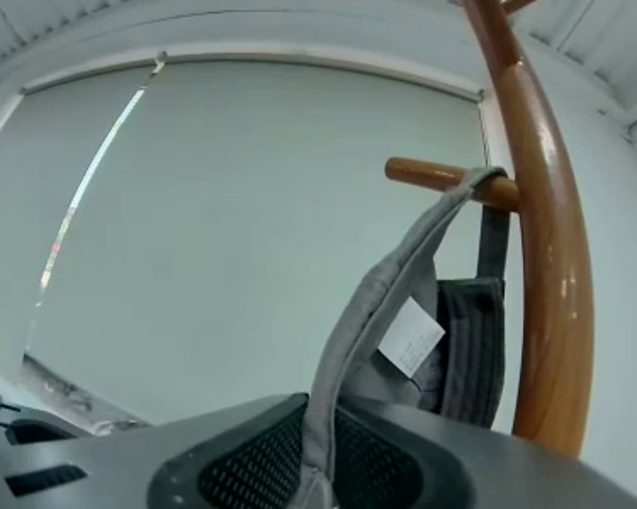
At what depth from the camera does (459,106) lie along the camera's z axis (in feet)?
3.586

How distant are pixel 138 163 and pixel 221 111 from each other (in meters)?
0.429

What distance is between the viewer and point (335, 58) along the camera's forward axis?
3.645ft

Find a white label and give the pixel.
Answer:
(413,341)

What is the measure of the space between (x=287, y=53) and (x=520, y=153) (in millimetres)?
1415

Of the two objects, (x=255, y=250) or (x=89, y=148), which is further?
(x=89, y=148)

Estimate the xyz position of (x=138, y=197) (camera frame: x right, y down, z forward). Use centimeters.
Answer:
(-71.3, -23.5, 88.8)

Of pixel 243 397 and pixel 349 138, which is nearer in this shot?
pixel 243 397

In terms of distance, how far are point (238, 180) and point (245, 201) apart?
0.095 metres

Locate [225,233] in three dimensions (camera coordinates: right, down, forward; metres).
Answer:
(-0.319, -0.075, 0.846)

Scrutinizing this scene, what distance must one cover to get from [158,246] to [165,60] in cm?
119.3

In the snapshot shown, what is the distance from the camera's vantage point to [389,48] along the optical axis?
103.8cm

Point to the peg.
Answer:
(439,172)

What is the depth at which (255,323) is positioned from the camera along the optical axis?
2.479ft

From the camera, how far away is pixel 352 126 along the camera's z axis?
101.0 cm

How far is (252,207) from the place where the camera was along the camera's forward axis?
0.879 meters

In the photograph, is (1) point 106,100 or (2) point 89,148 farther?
(1) point 106,100

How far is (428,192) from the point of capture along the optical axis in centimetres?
92.6

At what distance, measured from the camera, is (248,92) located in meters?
1.070
